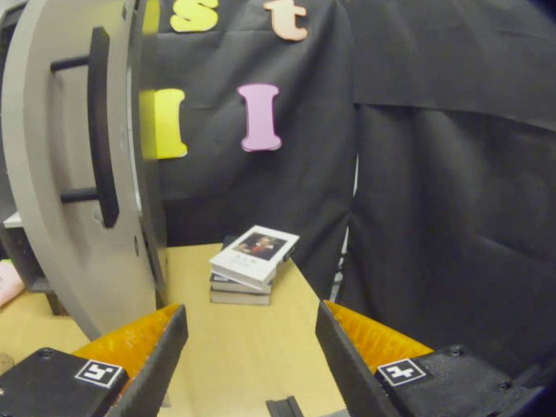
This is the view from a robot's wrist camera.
Of the two, pixel 382,352 and the table located at 230,364, the one nearest the camera is pixel 382,352.
Comparing pixel 256,119 and pixel 441,154, the smaller distance from the camera belongs to pixel 441,154.
Of the two, pixel 442,102 and pixel 326,105, the farther is pixel 326,105.
